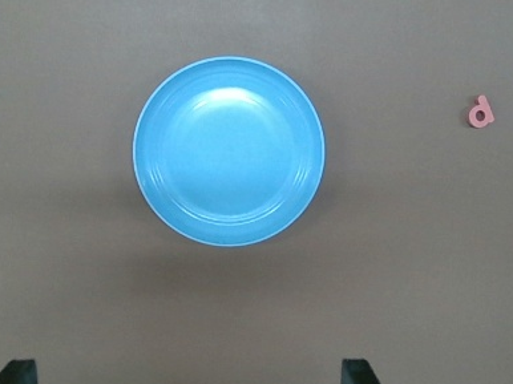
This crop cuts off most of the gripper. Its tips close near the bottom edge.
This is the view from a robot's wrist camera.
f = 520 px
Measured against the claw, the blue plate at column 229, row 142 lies right.
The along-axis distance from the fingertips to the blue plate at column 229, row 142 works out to 394 millimeters.
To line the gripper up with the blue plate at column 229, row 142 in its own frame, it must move 63 millimeters up.
